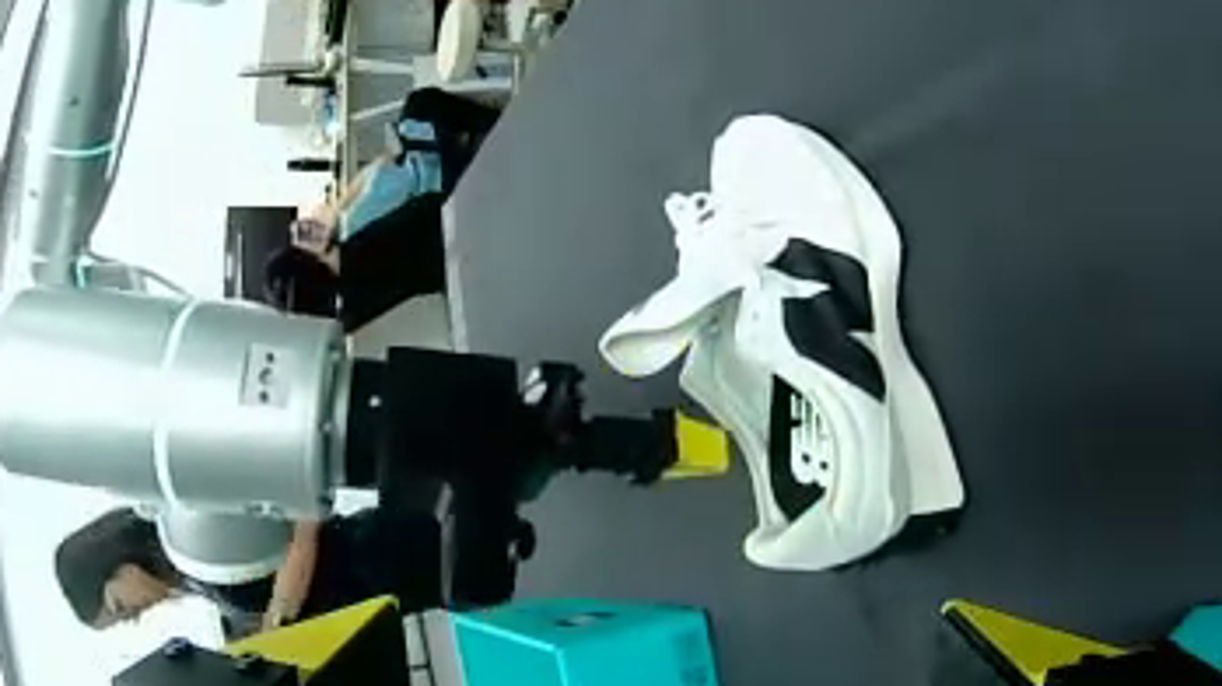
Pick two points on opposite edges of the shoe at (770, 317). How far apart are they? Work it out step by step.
True size ≈ 23.8 cm
Endpoints: (684, 197), (915, 518)
Size in the image = √((915 - 684)² + (518 - 197)²) = 395 px
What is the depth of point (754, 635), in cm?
55.7
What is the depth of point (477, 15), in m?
2.531
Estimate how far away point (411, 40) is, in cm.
322.2
